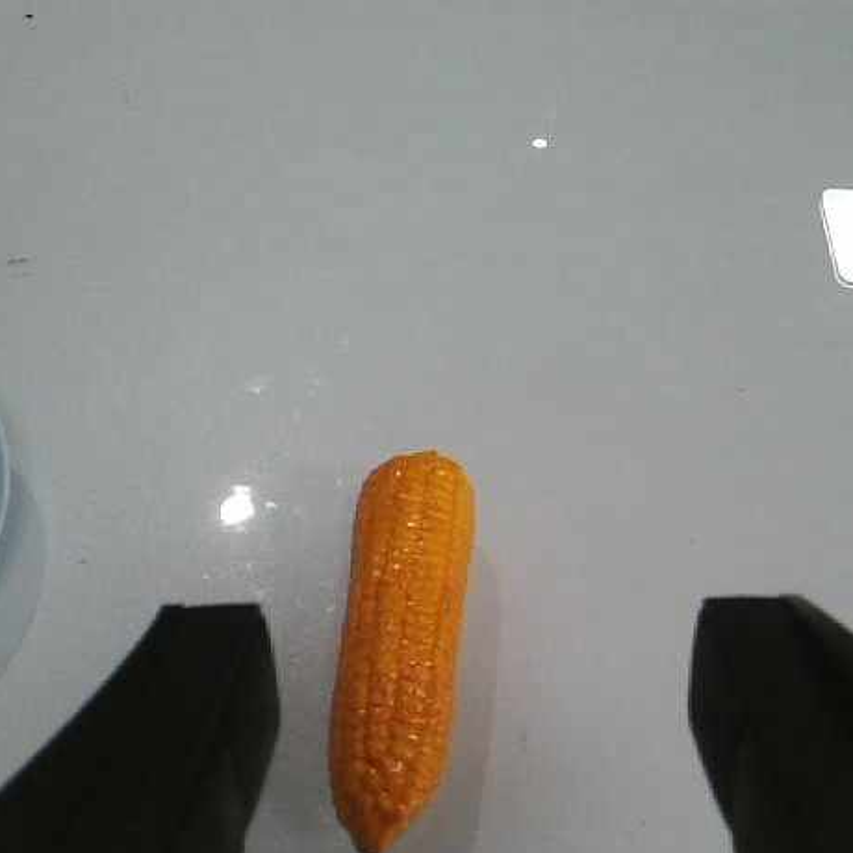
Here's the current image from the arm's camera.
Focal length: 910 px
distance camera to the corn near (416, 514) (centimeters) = 32
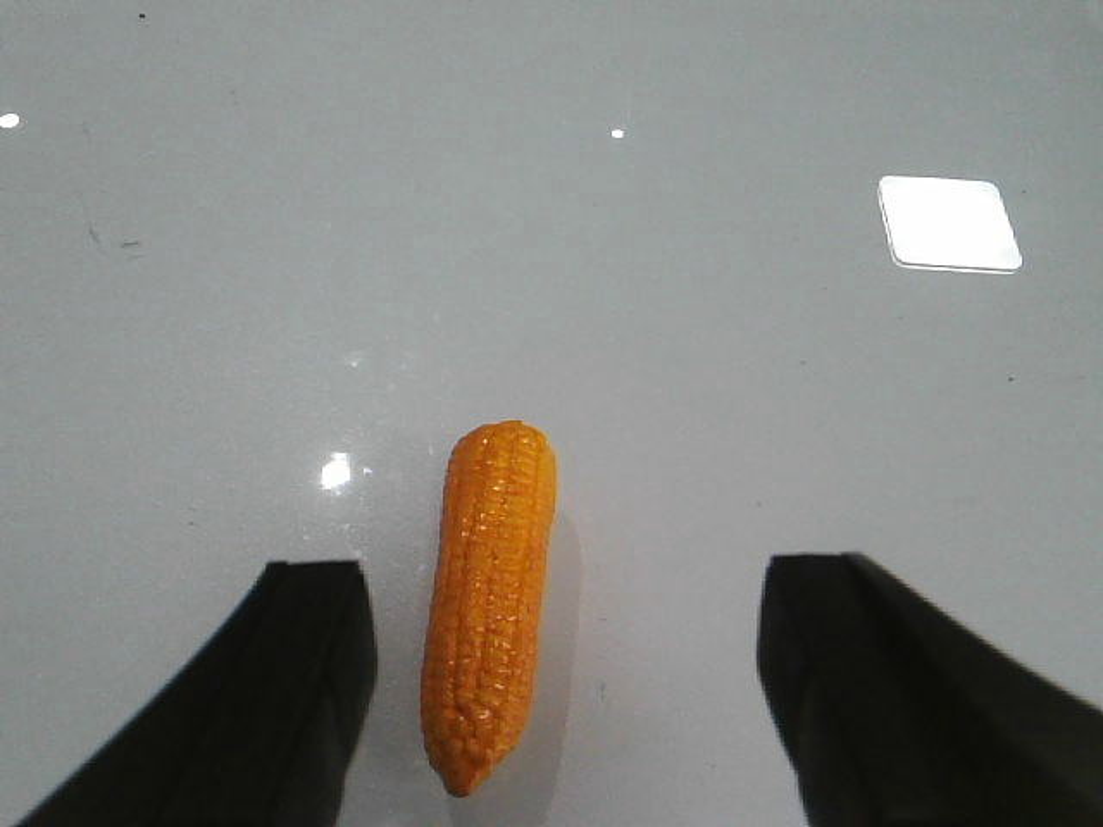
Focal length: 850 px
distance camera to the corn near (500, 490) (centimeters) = 32
